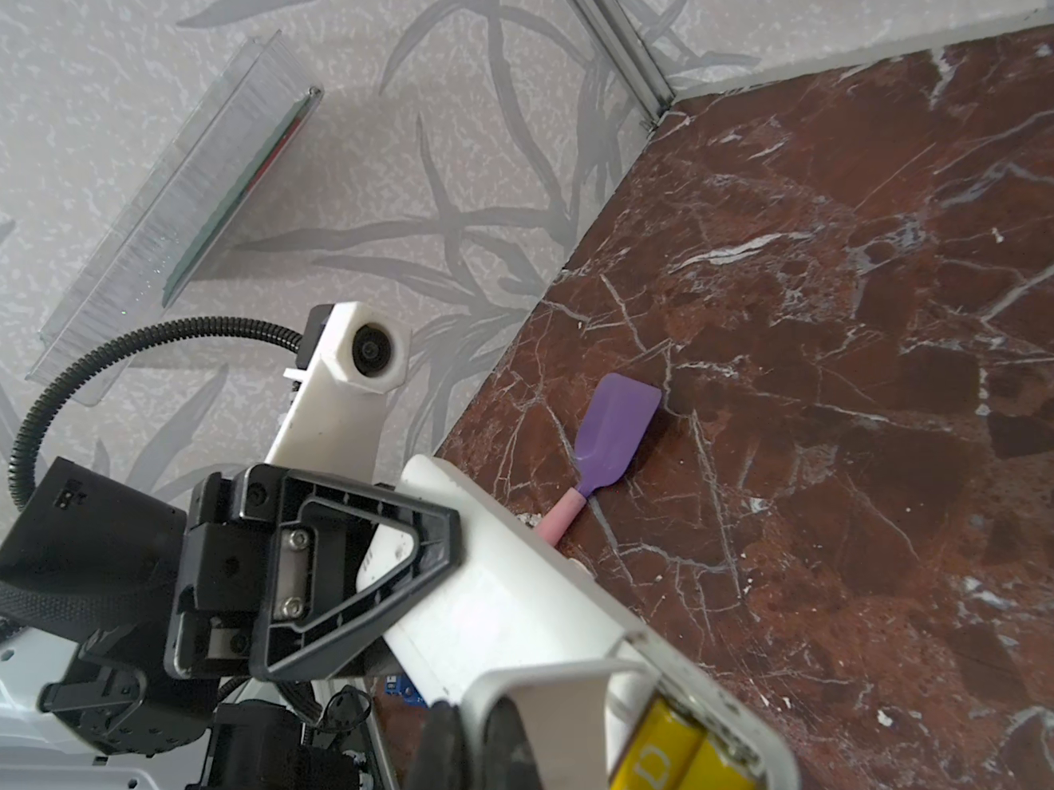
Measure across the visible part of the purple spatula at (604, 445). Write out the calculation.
Real size ≈ 12.5 cm
Opposite edges: (569, 525), (635, 380)
Apparent size = sqrt((635 - 569)^2 + (525 - 380)^2) = 159 px
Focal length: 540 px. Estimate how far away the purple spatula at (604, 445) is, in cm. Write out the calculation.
Depth = focal length * real size / apparent size = 540 * 12.5 / 159 = 42.5 cm
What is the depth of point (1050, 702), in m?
0.222
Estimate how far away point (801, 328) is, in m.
0.387
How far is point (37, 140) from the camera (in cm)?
50.5
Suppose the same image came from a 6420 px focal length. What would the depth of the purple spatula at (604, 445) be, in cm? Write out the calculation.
Depth = focal length * real size / apparent size = 6420 * 12.5 / 159 = 504.7 cm
